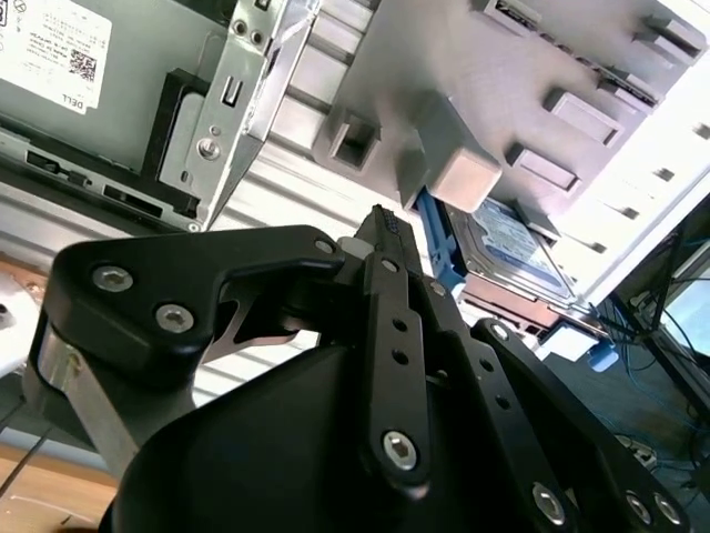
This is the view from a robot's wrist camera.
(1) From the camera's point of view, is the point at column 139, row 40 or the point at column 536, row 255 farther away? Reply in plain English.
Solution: Between the point at column 536, row 255 and the point at column 139, row 40, the object deeper in the scene is the point at column 536, row 255.
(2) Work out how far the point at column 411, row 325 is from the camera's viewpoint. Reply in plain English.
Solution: Measured from the camera, the point at column 411, row 325 is 9.6 cm away.
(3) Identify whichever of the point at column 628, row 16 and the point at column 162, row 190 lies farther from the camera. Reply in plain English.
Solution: Of the point at column 628, row 16 and the point at column 162, row 190, the one farther from the camera is the point at column 628, row 16.
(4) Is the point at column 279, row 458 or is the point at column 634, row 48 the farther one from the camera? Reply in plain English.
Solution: Of the point at column 279, row 458 and the point at column 634, row 48, the one sitting further away is the point at column 634, row 48.
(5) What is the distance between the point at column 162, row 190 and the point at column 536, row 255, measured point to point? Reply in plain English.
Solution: The real-world distance between the point at column 162, row 190 and the point at column 536, row 255 is approximately 23.5 cm.
